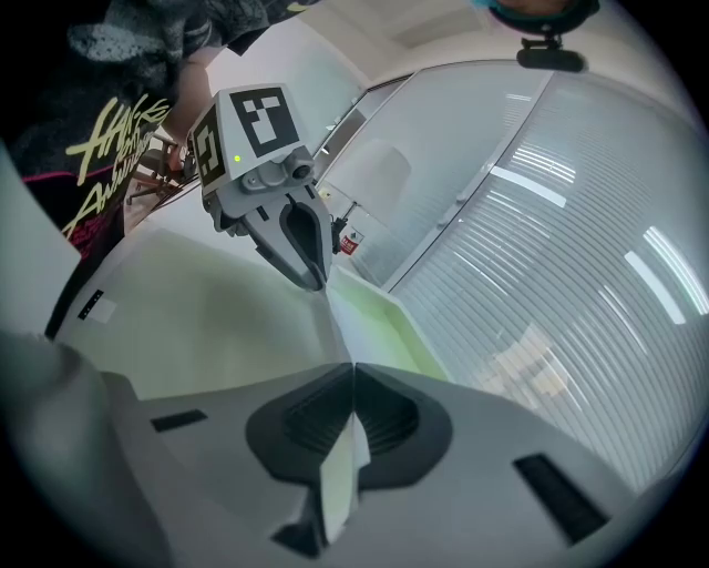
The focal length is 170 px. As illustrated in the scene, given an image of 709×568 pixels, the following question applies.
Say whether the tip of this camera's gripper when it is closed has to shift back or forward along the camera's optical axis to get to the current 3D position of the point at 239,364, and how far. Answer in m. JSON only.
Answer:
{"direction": "forward", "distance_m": 0.033}

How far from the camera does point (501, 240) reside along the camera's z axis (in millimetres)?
337

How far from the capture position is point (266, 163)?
0.376ft

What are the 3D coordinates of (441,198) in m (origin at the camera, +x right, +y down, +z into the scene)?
(0.279, -0.273, 0.471)

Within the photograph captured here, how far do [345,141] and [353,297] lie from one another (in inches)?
76.83

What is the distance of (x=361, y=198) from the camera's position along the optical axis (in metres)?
0.351

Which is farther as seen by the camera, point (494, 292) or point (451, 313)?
point (451, 313)

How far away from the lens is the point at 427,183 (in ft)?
1.695

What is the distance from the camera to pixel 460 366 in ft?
1.140

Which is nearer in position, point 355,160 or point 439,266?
point 355,160

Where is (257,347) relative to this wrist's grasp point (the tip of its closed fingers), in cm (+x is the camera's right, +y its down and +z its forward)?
(-9.5, 1.5, 4.9)

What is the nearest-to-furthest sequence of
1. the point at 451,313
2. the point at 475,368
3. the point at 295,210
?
the point at 295,210, the point at 475,368, the point at 451,313

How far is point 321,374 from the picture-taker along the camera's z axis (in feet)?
0.303

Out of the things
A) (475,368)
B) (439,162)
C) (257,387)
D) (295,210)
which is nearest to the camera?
(257,387)

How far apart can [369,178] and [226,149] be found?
31.7 centimetres

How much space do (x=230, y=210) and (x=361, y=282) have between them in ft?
0.817

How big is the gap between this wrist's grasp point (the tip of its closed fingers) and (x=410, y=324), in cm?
28.2

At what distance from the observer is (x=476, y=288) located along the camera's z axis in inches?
14.47

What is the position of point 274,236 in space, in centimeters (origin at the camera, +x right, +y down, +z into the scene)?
(-7.1, -4.1, 13.7)

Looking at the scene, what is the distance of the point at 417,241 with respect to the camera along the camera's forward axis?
1.683ft

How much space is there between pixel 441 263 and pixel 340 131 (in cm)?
192.3

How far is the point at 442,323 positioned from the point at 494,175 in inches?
17.93

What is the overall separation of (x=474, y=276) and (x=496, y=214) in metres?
0.183

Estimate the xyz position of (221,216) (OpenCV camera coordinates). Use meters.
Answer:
(-0.121, -0.060, 0.122)

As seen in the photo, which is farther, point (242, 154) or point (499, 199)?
point (499, 199)

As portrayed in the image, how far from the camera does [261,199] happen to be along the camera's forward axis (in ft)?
0.410

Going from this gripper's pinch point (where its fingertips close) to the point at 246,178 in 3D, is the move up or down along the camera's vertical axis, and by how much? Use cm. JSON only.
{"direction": "up", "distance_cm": 13.7}
